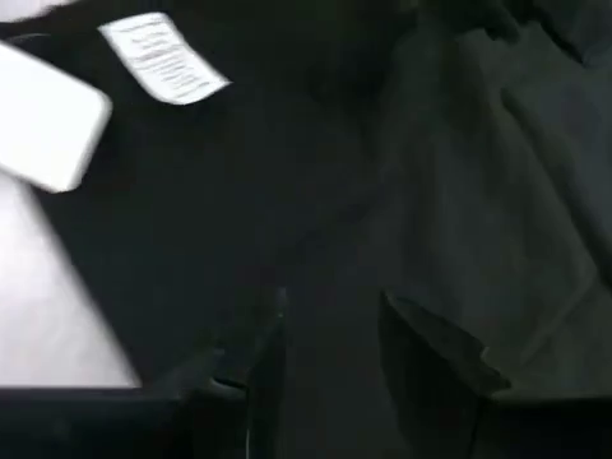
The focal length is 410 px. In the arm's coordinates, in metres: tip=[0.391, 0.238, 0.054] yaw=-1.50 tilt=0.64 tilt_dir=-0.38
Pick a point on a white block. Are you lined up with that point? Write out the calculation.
White block: at (13, 109)
Spot straight below the gripper: (276, 306)
Gap right in the picture: about -0.099 m
Gap up in the picture: about 0.065 m
Picture right, in the arm's axes = (cos(yaw), sin(yaw)) = (cos(-1.50), sin(-1.50)) = (0.071, -0.997)
Picture up, in the arm's axes = (-sin(yaw), cos(yaw)) = (0.997, 0.071)
Move = gap right * picture right + gap up * picture up = -0.099 * (0.071, -0.997) + 0.065 * (0.997, 0.071) = (0.058, 0.103) m
New position = tip + move = (0.391, 0.238) + (0.058, 0.103) = (0.449, 0.341) m
Length of the move = sqrt(0.058^2 + 0.103^2) = 0.118 m
Lined up (within 0.02 m)? 0.118 >= 0.02, so no
